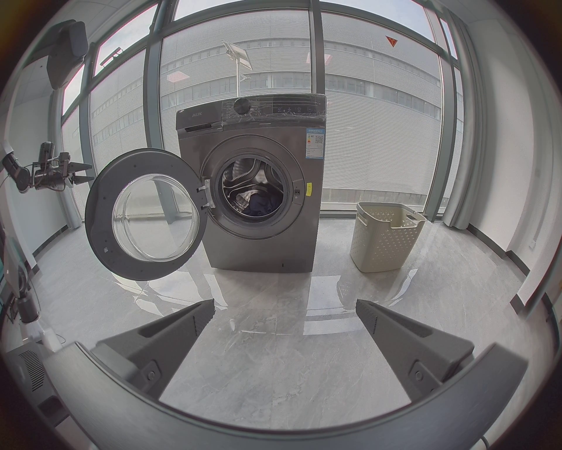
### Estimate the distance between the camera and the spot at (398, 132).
40.6 inches

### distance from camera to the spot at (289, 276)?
31.8 inches

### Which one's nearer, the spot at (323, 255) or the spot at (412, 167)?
the spot at (323, 255)

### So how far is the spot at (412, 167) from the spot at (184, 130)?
73.5 inches

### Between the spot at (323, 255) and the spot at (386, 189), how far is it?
41.0 inches

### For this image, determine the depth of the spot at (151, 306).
22.4 inches

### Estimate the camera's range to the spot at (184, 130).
18.8 inches

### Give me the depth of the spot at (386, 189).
52.8 inches

